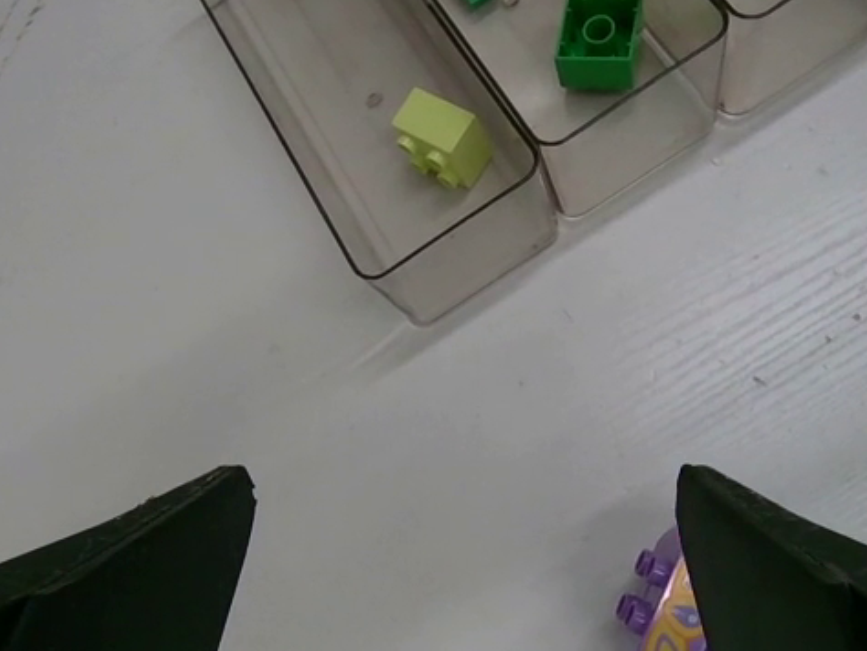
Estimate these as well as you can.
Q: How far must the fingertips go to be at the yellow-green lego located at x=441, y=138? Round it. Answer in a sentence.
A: The distance from the fingertips to the yellow-green lego located at x=441, y=138 is 19 cm.
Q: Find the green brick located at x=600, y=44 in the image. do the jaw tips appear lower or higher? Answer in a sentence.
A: In the image, the jaw tips appear lower than the green brick located at x=600, y=44.
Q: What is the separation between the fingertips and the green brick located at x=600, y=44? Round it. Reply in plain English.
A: Distance from the fingertips to the green brick located at x=600, y=44: 22 cm.
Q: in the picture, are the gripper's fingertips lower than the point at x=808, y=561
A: No.
